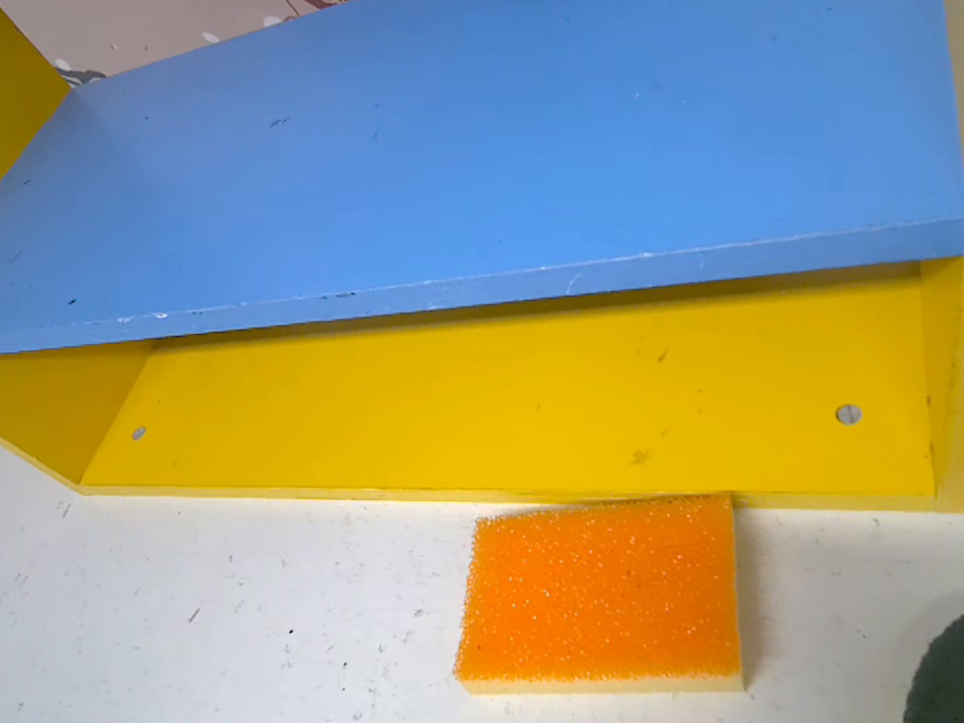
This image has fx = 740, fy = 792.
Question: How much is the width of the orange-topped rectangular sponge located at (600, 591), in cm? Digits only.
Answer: 7.1

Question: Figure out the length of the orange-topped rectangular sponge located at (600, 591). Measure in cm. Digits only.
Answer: 11.2

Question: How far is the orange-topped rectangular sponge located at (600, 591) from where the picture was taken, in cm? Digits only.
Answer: 30.0

